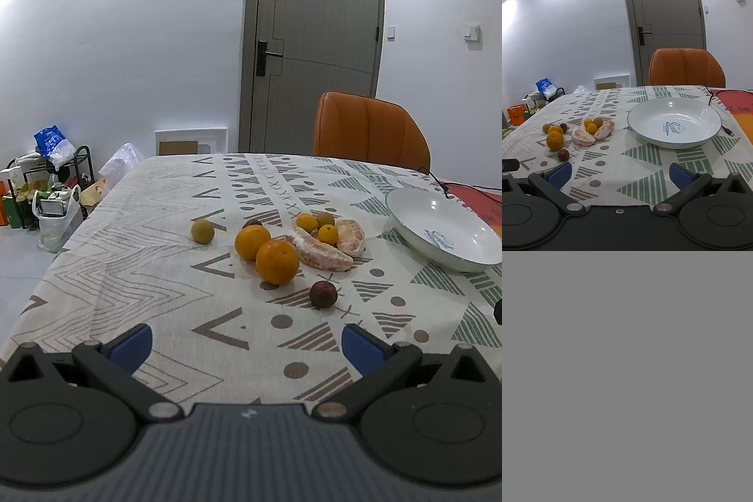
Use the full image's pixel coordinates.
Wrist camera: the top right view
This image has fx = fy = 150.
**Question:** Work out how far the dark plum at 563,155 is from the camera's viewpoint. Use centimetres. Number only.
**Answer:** 27.8

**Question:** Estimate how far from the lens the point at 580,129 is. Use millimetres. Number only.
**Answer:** 359

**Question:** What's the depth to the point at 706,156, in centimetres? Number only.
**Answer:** 24.9

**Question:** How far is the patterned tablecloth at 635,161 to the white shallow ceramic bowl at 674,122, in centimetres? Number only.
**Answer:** 14.9

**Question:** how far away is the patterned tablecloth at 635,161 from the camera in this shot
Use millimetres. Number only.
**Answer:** 264

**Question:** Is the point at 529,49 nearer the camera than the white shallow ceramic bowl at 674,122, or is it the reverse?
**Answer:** white shallow ceramic bowl at 674,122

